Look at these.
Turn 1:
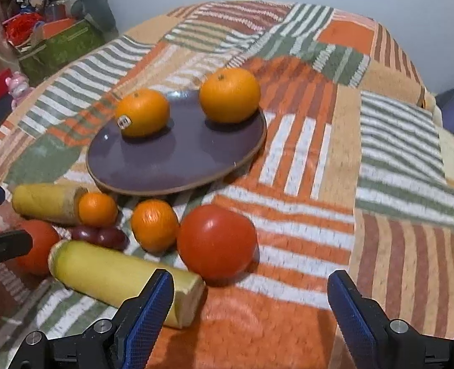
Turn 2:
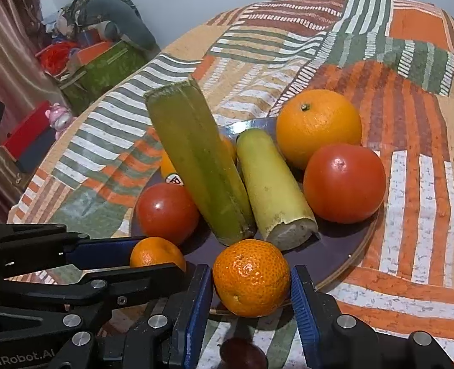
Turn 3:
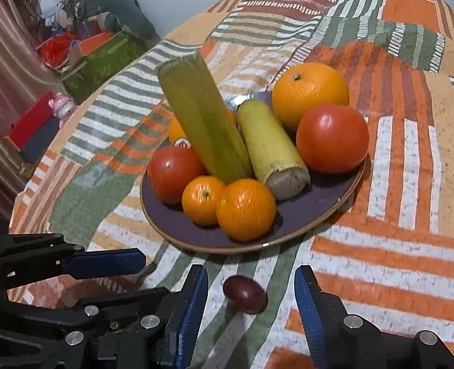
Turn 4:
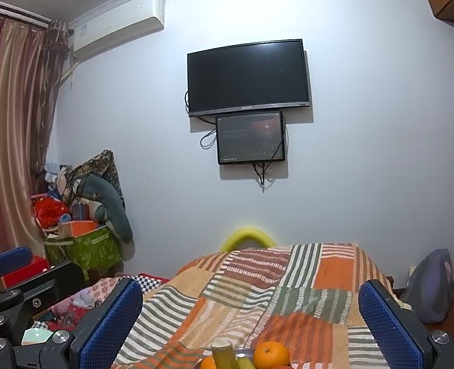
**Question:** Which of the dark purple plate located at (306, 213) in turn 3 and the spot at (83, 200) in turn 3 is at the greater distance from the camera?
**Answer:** spot at (83, 200) in turn 3

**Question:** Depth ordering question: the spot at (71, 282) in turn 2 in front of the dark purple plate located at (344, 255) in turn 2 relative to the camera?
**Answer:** Nope

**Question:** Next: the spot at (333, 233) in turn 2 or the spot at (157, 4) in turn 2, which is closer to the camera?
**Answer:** spot at (333, 233) in turn 2

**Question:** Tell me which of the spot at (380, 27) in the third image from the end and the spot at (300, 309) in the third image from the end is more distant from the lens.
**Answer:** spot at (380, 27) in the third image from the end

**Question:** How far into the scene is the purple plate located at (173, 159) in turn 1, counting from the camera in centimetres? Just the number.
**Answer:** 25.5

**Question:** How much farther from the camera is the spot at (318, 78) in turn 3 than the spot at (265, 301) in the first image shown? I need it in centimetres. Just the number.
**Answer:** 3.0

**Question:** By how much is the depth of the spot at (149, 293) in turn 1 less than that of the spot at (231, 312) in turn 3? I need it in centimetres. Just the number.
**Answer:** 5.2

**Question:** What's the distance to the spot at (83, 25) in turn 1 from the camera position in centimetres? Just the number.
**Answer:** 120.6

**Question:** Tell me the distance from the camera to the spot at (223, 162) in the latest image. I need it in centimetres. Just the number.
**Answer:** 152.0

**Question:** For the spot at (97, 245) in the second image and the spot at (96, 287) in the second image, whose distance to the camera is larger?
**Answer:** spot at (97, 245) in the second image

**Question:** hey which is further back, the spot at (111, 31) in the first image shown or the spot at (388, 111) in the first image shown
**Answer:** spot at (111, 31) in the first image shown

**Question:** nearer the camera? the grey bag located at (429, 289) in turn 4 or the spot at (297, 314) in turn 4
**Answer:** spot at (297, 314) in turn 4

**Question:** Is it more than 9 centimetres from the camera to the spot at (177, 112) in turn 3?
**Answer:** Yep

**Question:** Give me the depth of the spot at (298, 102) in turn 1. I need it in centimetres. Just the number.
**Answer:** 30.1

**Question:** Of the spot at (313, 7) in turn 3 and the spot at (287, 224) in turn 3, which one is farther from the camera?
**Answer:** spot at (313, 7) in turn 3

